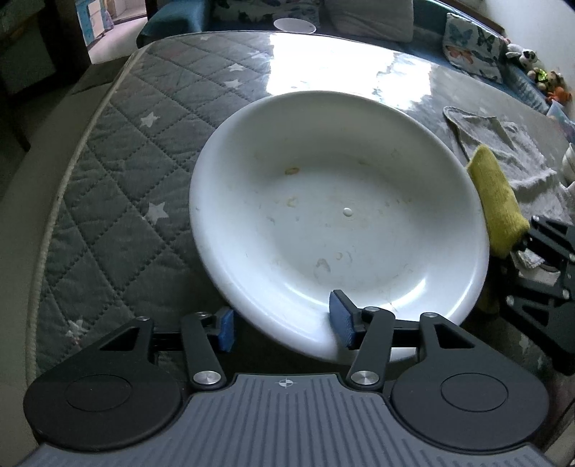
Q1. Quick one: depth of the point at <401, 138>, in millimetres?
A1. 225 mm

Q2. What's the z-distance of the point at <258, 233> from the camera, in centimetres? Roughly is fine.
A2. 19 cm

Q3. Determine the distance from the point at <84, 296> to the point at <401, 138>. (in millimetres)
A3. 304 mm

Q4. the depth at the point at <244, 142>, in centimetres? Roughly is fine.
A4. 19 cm

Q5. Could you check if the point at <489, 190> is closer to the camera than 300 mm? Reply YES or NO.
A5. YES

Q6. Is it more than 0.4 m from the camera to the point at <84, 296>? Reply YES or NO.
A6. NO

